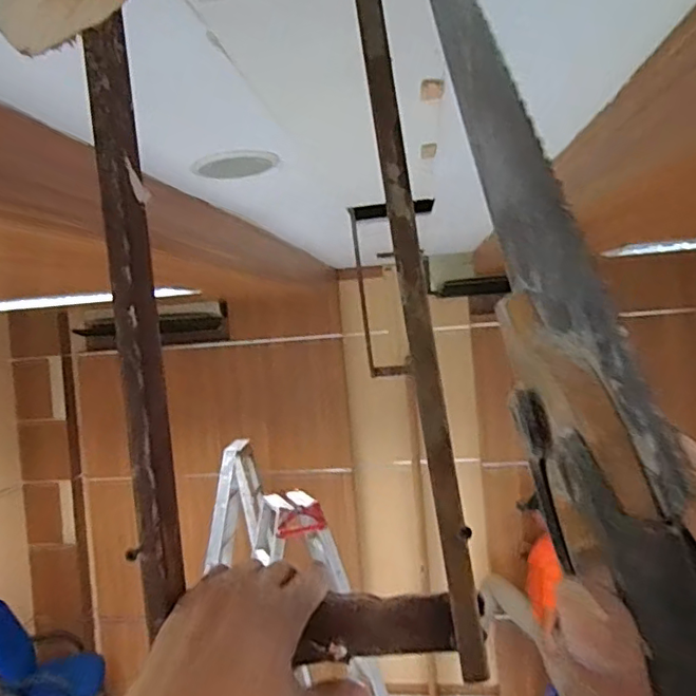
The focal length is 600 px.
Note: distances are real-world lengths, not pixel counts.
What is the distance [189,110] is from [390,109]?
0.935 m

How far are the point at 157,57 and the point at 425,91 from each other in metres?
0.483

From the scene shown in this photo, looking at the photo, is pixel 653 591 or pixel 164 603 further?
pixel 164 603

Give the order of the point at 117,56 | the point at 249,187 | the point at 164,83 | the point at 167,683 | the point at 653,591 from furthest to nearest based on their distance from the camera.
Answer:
the point at 249,187
the point at 164,83
the point at 117,56
the point at 167,683
the point at 653,591

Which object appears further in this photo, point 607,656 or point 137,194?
point 137,194

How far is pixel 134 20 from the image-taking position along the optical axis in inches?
38.00

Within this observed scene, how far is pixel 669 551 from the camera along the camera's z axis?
13.1cm

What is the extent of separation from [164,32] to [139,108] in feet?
0.453

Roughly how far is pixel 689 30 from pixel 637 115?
0.674 feet

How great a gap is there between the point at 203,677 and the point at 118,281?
8.82 inches

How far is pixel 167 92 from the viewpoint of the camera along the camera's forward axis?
3.557ft

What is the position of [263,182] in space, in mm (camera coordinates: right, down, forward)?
(-189, -369, 1302)

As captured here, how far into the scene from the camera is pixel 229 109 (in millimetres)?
1184

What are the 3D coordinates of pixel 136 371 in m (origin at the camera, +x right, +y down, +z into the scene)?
(-0.127, 0.014, 0.353)

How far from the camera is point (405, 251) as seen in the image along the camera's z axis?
329mm

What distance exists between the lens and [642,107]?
91.2 cm

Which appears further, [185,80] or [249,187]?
[249,187]

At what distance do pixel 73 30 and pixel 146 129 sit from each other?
822 millimetres

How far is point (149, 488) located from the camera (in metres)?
0.352

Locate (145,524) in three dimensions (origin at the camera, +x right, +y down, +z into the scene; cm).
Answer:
(-12.1, 10.5, 35.5)

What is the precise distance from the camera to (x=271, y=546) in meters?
2.676

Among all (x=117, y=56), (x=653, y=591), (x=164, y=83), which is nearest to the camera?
(x=653, y=591)

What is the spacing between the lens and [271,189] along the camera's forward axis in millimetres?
1335
